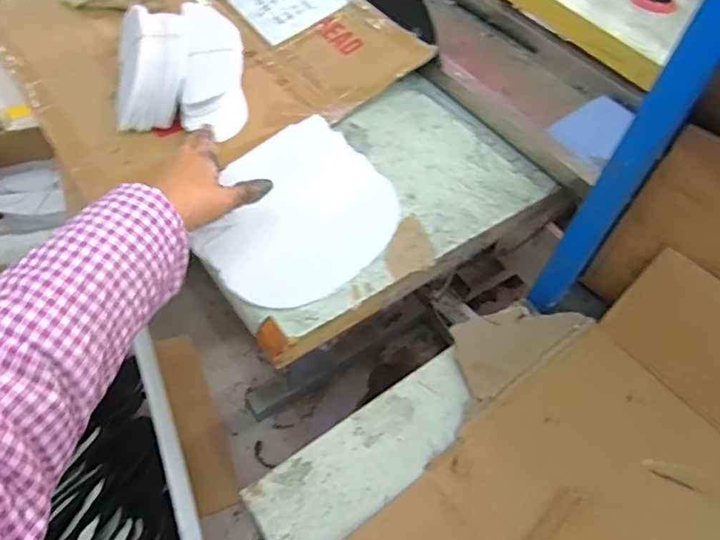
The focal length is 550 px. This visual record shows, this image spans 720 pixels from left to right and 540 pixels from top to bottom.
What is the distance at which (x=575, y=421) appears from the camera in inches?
21.68

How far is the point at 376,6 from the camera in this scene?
80.6 centimetres

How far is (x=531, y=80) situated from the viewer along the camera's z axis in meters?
0.79

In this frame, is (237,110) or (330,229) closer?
(330,229)

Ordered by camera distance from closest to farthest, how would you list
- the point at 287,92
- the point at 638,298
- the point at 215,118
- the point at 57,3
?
the point at 638,298 < the point at 215,118 < the point at 287,92 < the point at 57,3

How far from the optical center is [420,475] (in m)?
0.51

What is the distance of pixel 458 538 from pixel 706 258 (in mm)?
331

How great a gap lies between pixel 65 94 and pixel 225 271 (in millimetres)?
360

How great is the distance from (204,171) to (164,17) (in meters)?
0.38

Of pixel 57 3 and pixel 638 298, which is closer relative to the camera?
pixel 638 298

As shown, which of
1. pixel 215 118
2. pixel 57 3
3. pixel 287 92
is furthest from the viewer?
pixel 57 3

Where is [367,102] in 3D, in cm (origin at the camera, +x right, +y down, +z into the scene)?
(0.9, -22.6, 73.2)

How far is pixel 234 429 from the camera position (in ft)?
3.93

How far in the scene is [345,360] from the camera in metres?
1.25

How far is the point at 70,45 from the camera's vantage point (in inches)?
29.54

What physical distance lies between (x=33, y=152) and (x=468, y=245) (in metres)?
1.13

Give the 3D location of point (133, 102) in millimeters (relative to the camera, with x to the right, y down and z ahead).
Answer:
(-265, -196, 630)

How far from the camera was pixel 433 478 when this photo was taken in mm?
502

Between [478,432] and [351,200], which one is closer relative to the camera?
[478,432]

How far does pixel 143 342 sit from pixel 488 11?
72.5 cm

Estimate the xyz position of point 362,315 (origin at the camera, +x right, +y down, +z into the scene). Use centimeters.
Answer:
(0.2, 4.7, 57.5)

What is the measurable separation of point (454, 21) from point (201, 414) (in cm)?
75.5

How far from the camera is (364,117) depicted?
719 mm
